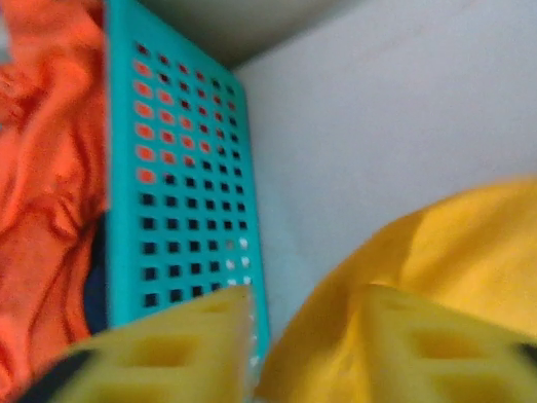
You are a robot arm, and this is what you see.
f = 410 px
In the pointing direction, the distance still to close between the jaws and the yellow cloth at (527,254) is 41 millimetres.
Relative to the gripper, the yellow cloth is on the right.
